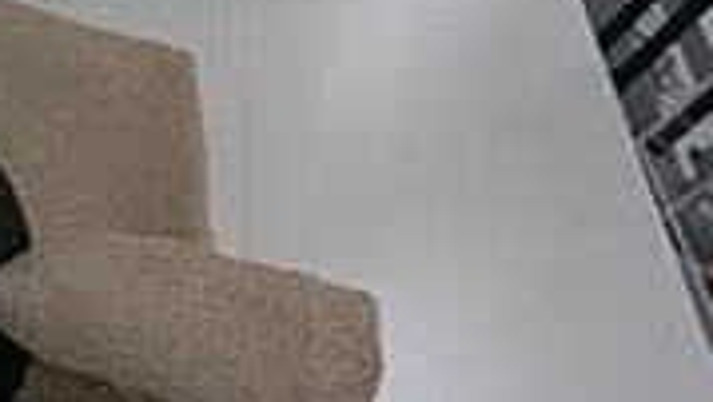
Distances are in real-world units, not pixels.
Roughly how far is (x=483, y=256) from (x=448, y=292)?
1.94 inches

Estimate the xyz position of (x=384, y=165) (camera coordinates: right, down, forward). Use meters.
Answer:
(0.016, -0.020, 0.506)

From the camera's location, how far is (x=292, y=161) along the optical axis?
18.07 inches

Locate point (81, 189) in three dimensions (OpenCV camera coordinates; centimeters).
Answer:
(-10.7, -0.4, 33.5)

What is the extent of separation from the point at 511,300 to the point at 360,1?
25.1 cm

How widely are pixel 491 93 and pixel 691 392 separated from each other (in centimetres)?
25.2

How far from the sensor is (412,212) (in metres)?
0.492

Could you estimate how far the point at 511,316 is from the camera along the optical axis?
47.9cm

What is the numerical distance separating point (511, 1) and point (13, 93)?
53.4cm

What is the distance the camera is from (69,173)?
337mm

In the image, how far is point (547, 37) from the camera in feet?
2.567

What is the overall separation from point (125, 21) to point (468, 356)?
248 mm

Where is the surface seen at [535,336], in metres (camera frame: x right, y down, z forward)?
(0.099, 0.076, 0.478)

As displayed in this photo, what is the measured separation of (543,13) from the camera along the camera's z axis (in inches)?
32.15

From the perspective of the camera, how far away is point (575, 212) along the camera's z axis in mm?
601

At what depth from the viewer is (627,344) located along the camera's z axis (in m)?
0.528

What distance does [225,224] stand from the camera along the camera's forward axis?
39.8cm
